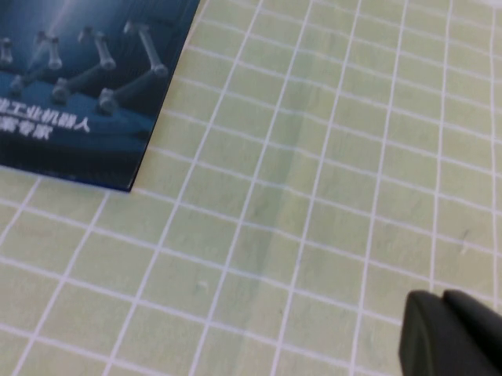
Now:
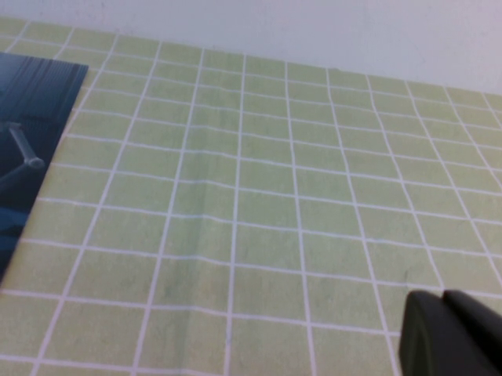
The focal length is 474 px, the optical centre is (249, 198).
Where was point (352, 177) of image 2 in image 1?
[444, 128]
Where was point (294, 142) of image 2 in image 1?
[396, 81]
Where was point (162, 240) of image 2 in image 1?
[258, 166]
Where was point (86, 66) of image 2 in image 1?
out of view
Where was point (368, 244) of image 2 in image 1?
[439, 198]
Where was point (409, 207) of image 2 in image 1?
[490, 168]
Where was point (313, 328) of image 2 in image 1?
[369, 264]
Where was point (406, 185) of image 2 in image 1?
[496, 144]
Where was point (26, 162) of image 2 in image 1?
[152, 69]
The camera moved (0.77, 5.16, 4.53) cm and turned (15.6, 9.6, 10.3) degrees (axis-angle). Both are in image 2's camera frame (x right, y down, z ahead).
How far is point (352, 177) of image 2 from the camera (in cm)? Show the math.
In image 1: (444, 128)
Lens distortion: small
With the camera's turn undone = (444, 128) rotated by (-15.6, -9.6, -10.3) degrees = (352, 233)
Parallax in y = 233 - 177 = 56 px
Pixels from centre = 233 - 198 = 35 px
Depth = (focal length * move down - pixels from centre * move ahead) / parallax = (474 * 5.16 - 35 * 4.53) / 56 = (2445.84 - 158.55) / 56 = 2287.29 / 56 = 40.8 cm
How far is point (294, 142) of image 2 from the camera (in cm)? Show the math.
In image 1: (396, 81)
Lens distortion: small
With the camera's turn undone = (396, 81) rotated by (-15.6, -9.6, -10.3) degrees = (299, 198)
Parallax in y = 198 - 142 = 56 px
Pixels from centre = 198 - 198 = 0 px
Depth = (focal length * move down - pixels from centre * move ahead) / parallax = (474 * 5.16 - 0 * 4.53) / 56 = (2445.84 - 0) / 56 = 2445.84 / 56 = 43.7 cm
